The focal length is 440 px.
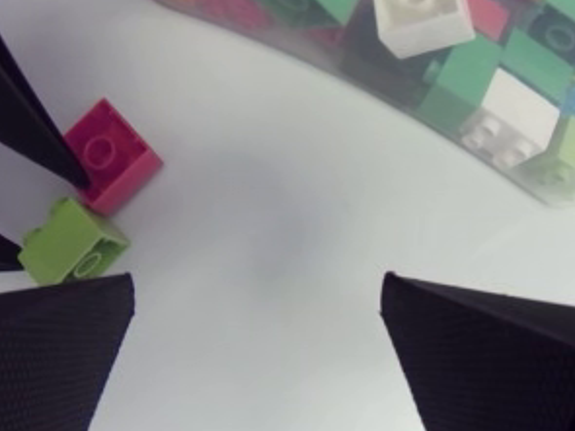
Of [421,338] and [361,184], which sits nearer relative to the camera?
[421,338]

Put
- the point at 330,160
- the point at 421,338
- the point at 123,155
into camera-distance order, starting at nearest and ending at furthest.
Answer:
the point at 421,338
the point at 123,155
the point at 330,160

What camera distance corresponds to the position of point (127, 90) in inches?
7.22

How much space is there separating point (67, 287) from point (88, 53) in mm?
151

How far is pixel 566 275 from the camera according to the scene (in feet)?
0.566

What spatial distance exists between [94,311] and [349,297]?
4.24 inches

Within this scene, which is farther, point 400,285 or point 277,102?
point 277,102

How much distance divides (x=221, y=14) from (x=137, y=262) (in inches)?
4.36

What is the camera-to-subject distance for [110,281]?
0.311ft

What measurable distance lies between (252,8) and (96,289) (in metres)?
0.126

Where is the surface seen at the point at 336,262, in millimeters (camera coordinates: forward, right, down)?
(172, 19, 18)

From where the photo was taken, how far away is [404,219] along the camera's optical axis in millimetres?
176

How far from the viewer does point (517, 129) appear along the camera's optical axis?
5.75 inches

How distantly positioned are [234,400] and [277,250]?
0.204 ft

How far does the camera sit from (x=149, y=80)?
0.605ft

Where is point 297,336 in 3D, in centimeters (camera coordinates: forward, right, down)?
(16.7, 0.4, 4.7)

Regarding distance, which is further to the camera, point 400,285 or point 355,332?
point 355,332

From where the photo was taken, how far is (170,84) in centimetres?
18.4

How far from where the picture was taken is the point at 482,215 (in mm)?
177

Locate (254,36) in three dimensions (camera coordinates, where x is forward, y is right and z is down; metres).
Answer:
(0.183, -0.014, -0.078)

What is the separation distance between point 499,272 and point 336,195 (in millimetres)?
78

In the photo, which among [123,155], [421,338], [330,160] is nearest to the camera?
[421,338]

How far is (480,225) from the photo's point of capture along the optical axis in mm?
176
